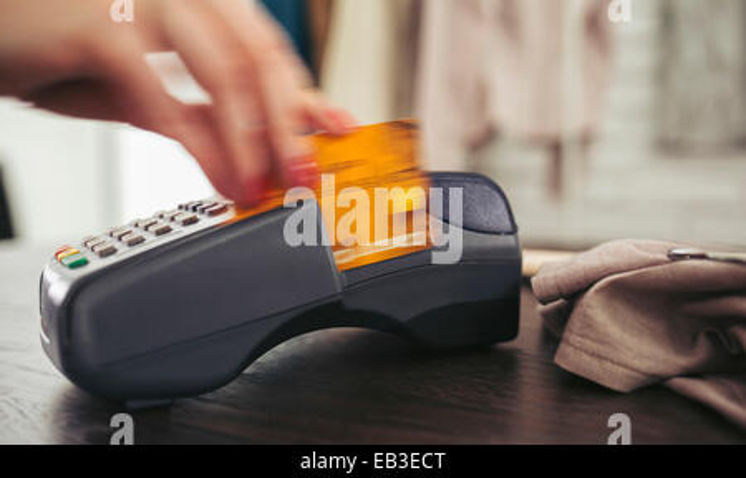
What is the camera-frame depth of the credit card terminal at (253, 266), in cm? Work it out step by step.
Edges: (39, 306), (516, 224)
Real size parallel to the image plane ~ 21.7 cm
Apparent size = sqrt((516 - 39)**2 + (306 - 224)**2) = 484 px
Focal length ~ 610 px
Depth = focal length * real size / apparent size = 610 * 21.7 / 484 = 27.3 cm
